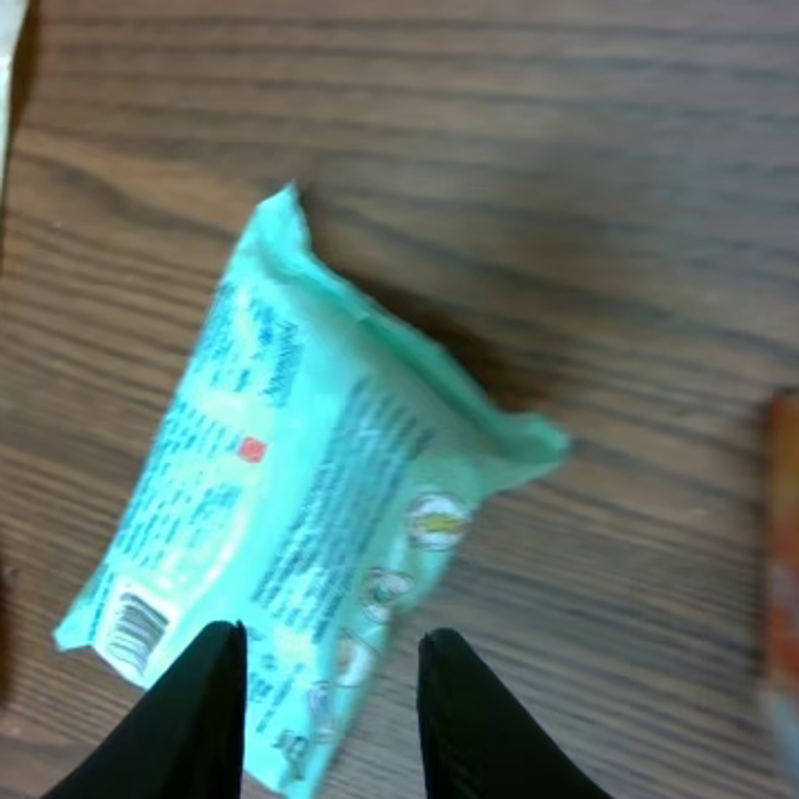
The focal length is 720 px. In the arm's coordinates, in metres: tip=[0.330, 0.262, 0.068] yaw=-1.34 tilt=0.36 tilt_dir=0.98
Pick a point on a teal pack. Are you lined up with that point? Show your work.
Teal pack: at (337, 446)
Spot straight below the gripper: (393, 551)
Gap right in the picture ≈ -0.012 m
Gap up in the picture ≈ 0.018 m
Picture right, in the arm's axes = (cos(yaw), sin(yaw)) = (cos(-1.34), sin(-1.34)) = (0.229, -0.973)
Picture up, in the arm's axes = (-sin(yaw), cos(yaw)) = (0.973, 0.229)
Move = gap right × picture right + gap up × picture up = -0.012 × (0.229, -0.973) + 0.018 × (0.973, 0.229) = (0.015, 0.016) m
Goal = tip + move = (0.330, 0.262) + (0.015, 0.016) = (0.345, 0.278) m
Length of the move = √(0.015² + 0.016²) = 0.022 m
Lined up (within 0.02 m)? 0.022 ≥ 0.02, so no
